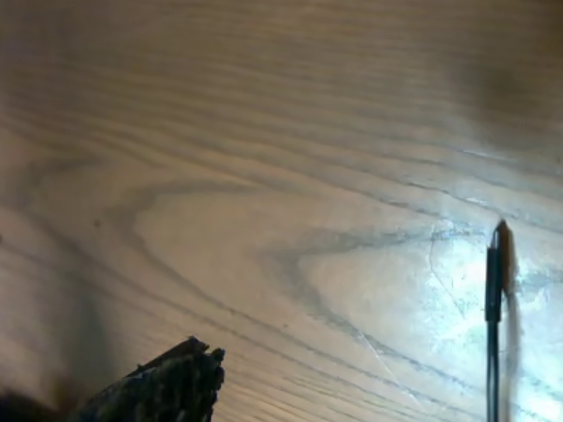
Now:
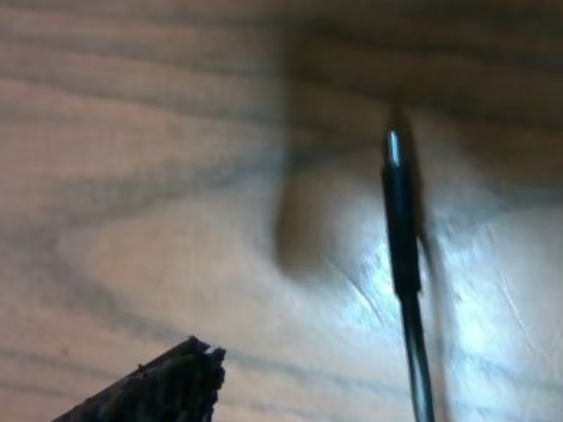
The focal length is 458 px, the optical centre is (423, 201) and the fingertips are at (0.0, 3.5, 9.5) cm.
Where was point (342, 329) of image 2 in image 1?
[449, 340]
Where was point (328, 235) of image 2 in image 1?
[451, 281]
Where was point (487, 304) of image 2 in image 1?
[541, 340]
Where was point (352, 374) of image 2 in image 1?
[451, 371]
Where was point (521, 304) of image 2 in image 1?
[562, 344]
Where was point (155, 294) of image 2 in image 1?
[344, 299]
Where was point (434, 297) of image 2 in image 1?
[509, 330]
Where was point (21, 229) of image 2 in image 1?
[281, 250]
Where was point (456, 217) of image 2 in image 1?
[527, 282]
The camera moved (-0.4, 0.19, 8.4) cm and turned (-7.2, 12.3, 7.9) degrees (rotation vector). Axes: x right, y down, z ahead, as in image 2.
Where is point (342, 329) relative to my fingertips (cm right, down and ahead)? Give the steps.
In image 1: (449, 340)
Lens distortion: small
With the camera's turn undone = (449, 340) rotated by (7.2, -12.3, -7.9) degrees = (366, 282)
Parallax in y = 282 − 329 = -47 px
Pixels from centre = 282 − 201 = 81 px
Depth = (focal length × move down − pixels from centre × move ahead) / parallax = (458 × 0.19 − 81 × 8.4) / (-47) = (87.02 − 680.4) / (-47) = -593.38 / (-47) = 12.6 cm
Right of the camera = (x − centre x) × depth / focal length = (342 − 423) × 12.6 / 458 = -2.2 cm
Down from the camera = (y − centre y) × depth / focal length = (329 − 201) × 12.6 / 458 = 3.5 cm
From the fingertips = (right, down, depth) − fingertips = (-2.2, 3.5, 12.6) − (0.0, 3.5, 9.5) = (-2.2, 0.0, 3.1) cm
Between the fingers? no
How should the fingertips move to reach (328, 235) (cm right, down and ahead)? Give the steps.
In image 1: (451, 281)
Lens distortion: small
With the camera's turn undone = (451, 281) rotated by (7.2, -12.3, -7.9) degrees = (359, 225)
Parallax in x = 359 − 328 = 31 px
Pixels from centre = 359 − 423 = -64 px
Depth = (focal length × move right − pixels from centre × move ahead) / parallax = (458 × (-0.4) − (-64) × 8.4) / 31 = (-183.2 − (-537.6)) / 31 = 354.4 / 31 = 11.4 cm
Right of the camera = (x − centre x) × depth / focal length = (328 − 423) × 11.4 / 458 = -2.4 cm
Down from the camera = (y − centre y) × depth / focal length = (235 − 201) × 11.4 / 458 = 0.8 cm
From the fingertips = (right, down, depth) − fingertips = (-2.4, 0.8, 11.4) − (0.0, 3.5, 9.5) = (-2.4, -2.7, 1.9) cm
Between the fingers? no
